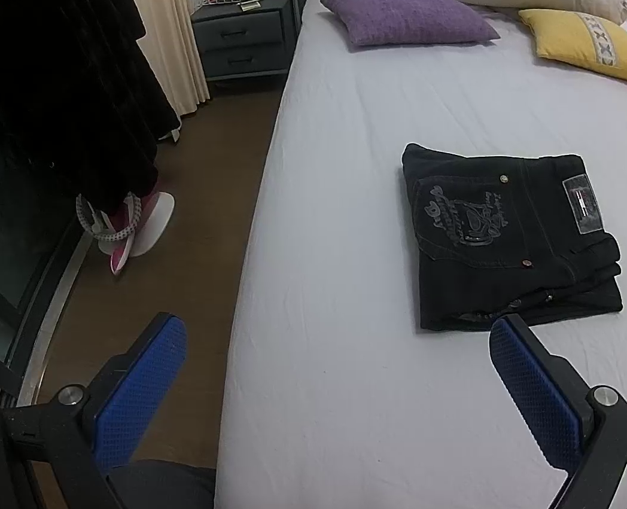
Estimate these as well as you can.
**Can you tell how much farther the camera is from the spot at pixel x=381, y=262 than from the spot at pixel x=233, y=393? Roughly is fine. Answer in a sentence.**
Relative to the camera, the spot at pixel x=381, y=262 is deeper than the spot at pixel x=233, y=393 by 7 cm.

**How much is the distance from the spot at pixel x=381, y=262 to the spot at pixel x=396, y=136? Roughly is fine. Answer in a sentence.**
Measured in 3D, the distance from the spot at pixel x=381, y=262 to the spot at pixel x=396, y=136 is 24 cm.

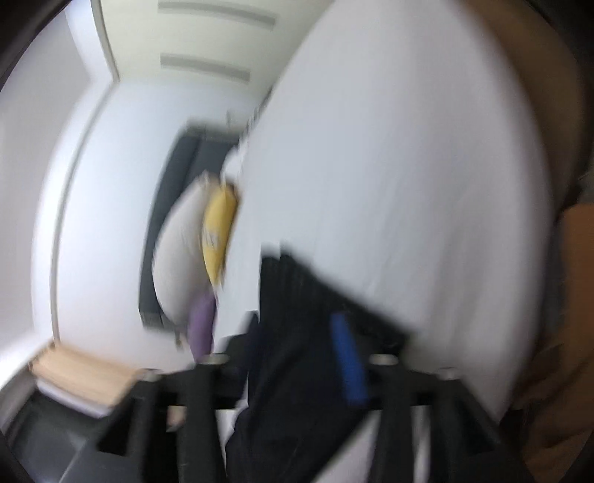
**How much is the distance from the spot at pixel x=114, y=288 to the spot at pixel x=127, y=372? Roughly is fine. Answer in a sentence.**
Measured in 3D, the distance from the spot at pixel x=114, y=288 to the spot at pixel x=127, y=372 is 87 cm.

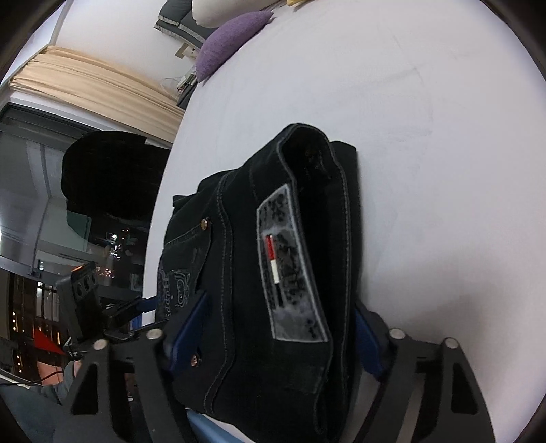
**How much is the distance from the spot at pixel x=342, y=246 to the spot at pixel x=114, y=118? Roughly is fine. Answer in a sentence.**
Measured in 3D, the distance from the spot at pixel x=342, y=246 to the spot at pixel x=114, y=118 is 174 cm.

